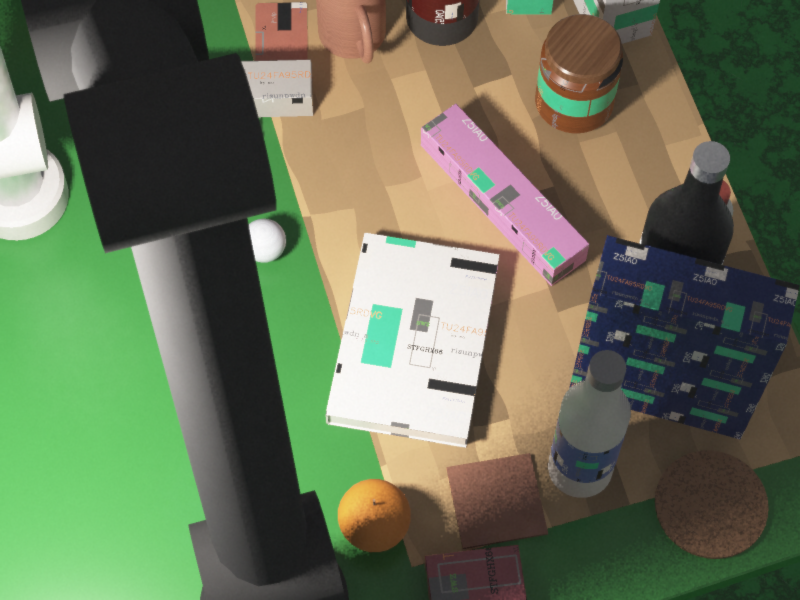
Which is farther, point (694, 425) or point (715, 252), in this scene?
point (694, 425)

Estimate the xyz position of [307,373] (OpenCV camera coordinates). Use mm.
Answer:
(-88, 70, 1694)

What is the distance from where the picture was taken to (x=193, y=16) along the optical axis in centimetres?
114.3

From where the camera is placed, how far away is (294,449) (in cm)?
166.1

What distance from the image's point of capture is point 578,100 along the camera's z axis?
174.7 cm

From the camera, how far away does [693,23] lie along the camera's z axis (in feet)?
9.255

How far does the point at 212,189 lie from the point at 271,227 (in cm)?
66.1

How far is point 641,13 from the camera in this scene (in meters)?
1.816

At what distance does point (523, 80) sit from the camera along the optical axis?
6.028 ft

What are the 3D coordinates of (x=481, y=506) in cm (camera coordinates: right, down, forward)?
(7.5, 18.9, 163.2)

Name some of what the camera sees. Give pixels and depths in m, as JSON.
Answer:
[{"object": "ball", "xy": [267, 239], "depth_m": 1.711}, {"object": "card", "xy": [281, 31], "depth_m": 1.861}]

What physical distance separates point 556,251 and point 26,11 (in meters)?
0.715

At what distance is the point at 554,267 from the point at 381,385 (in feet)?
0.664

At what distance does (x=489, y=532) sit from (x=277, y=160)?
17.43 inches

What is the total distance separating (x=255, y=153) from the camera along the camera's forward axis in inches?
41.44

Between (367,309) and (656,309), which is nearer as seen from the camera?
(656,309)

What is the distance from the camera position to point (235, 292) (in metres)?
1.155

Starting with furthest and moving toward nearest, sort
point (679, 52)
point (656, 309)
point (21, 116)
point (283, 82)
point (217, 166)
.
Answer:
point (679, 52), point (283, 82), point (21, 116), point (656, 309), point (217, 166)
